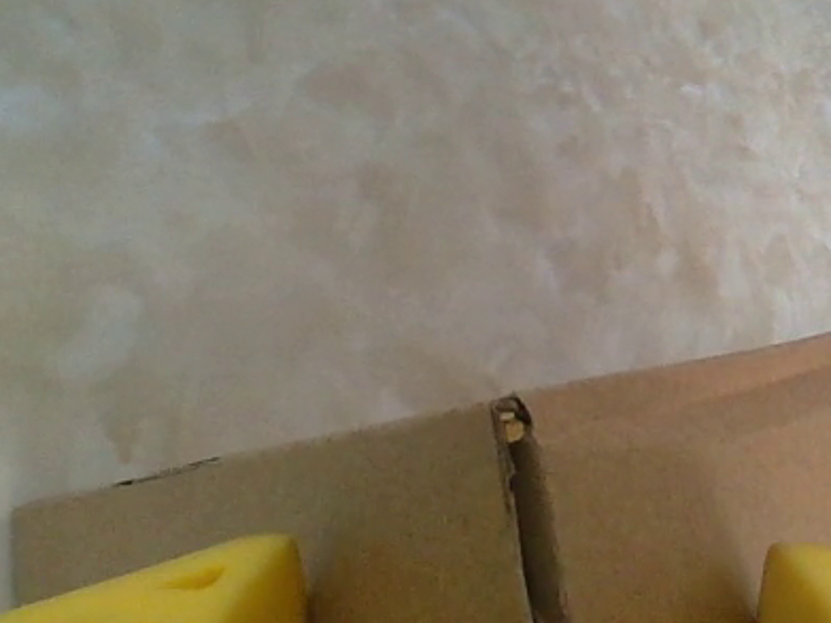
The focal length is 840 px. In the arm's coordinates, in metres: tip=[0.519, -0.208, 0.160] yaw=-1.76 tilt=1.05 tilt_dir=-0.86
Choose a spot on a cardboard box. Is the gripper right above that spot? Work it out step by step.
Cardboard box: pixel (647, 487)
Going straight down, the gripper lands at: (532, 582)
Error right in the picture: about 0.002 m
Error up in the picture: about 0.010 m
Picture right, in the arm's axes = (cos(yaw), sin(yaw)) = (cos(-1.76), sin(-1.76)) = (-0.188, -0.982)
Picture up, in the arm's axes = (-sin(yaw), cos(yaw)) = (0.982, -0.188)
Move = error right * picture right + error up * picture up = 0.002 * (-0.188, -0.982) + 0.010 * (0.982, -0.188) = (0.009, -0.004) m
Goal = tip + move = (0.519, -0.208) + (0.009, -0.004) = (0.528, -0.212) m
Distance to move = sqrt(0.009^2 + (-0.004)^2) = 0.010 m
Lined up (within 0.02 m)? 0.010 < 0.02, so yes
